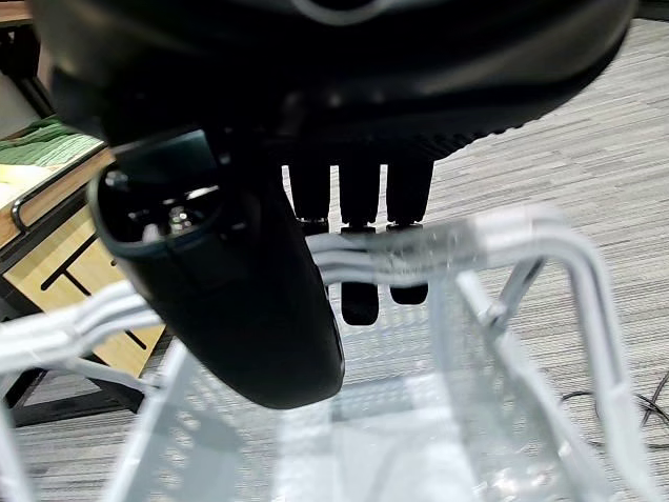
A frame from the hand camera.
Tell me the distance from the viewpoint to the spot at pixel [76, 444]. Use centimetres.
100.3

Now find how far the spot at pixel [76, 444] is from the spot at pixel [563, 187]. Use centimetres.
192.3

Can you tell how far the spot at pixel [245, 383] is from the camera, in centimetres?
8.2

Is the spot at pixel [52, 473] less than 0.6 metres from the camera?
no

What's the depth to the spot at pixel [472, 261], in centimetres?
9.5

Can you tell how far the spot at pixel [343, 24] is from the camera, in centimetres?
4.5

